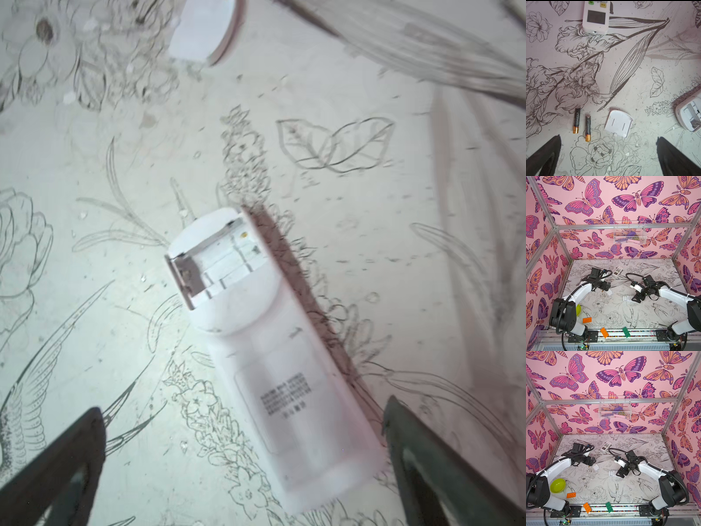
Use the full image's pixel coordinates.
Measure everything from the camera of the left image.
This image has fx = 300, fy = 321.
For this image, determine the depth of the white remote control at (267,346).
Answer: 15.4 cm
Jaw opening for the white remote control at (267,346)?
Answer: 5.5 cm
